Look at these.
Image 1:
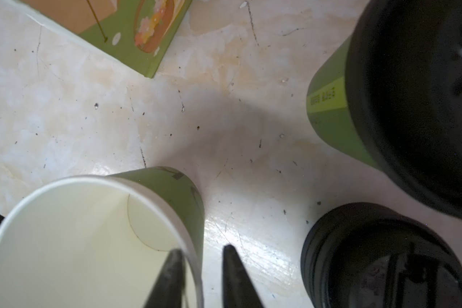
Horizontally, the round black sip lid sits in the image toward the right.
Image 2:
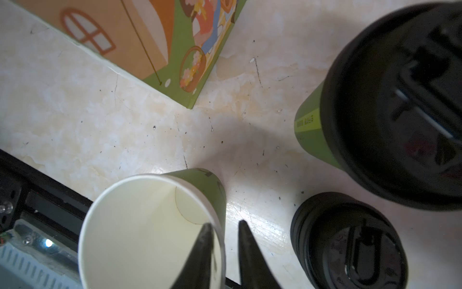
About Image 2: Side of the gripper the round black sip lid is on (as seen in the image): right
